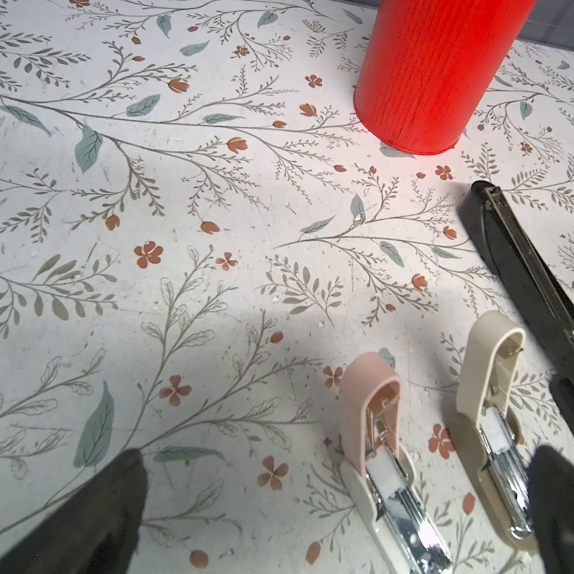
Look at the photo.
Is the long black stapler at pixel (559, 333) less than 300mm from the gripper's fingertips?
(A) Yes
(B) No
A
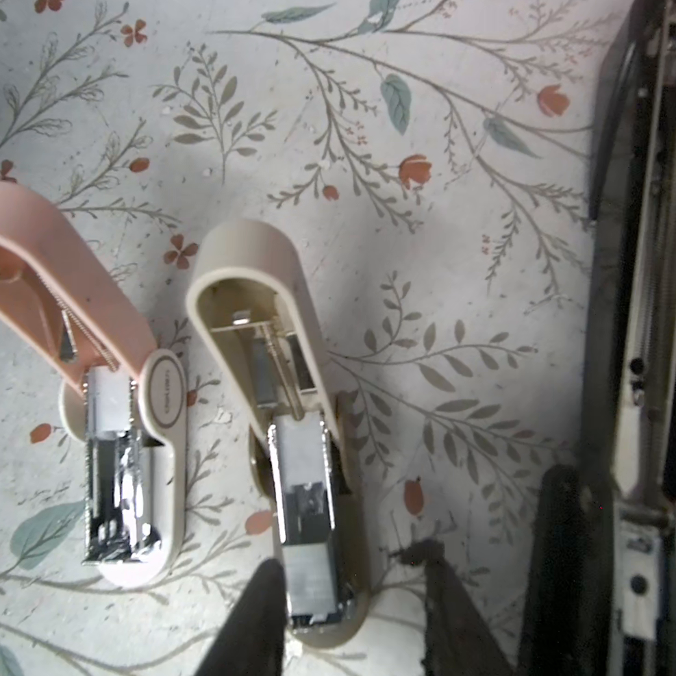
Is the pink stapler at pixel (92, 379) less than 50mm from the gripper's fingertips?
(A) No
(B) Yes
A
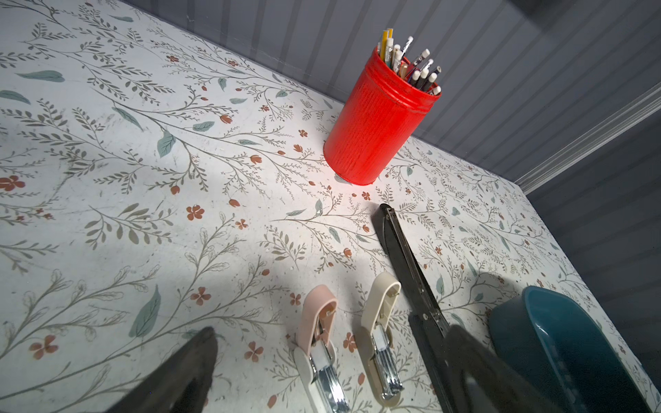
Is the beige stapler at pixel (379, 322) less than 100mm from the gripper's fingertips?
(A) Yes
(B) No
B
